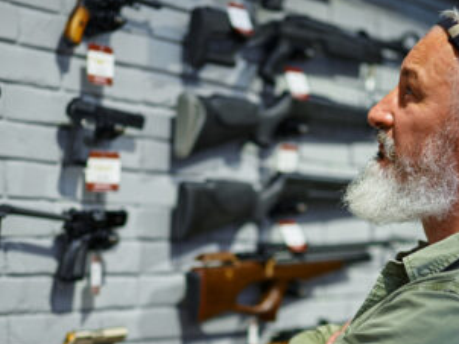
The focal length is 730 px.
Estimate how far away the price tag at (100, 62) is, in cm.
230.3
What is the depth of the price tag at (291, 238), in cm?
292.4
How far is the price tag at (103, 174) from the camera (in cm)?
232.6
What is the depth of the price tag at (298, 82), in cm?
291.2
